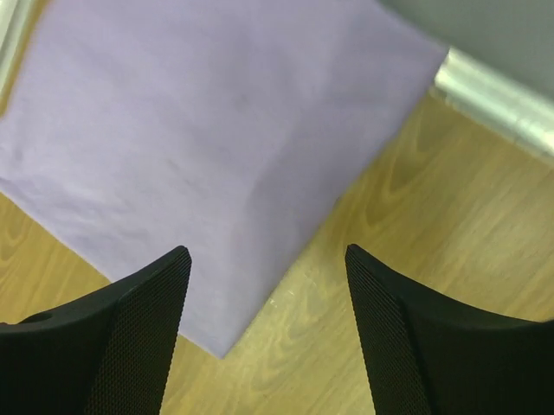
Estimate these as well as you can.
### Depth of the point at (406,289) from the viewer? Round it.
9 cm

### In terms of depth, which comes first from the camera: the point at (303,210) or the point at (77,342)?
the point at (77,342)

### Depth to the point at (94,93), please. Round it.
26 cm

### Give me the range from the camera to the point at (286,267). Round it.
23 cm

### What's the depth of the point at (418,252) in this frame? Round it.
21 cm

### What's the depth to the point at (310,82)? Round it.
21 cm

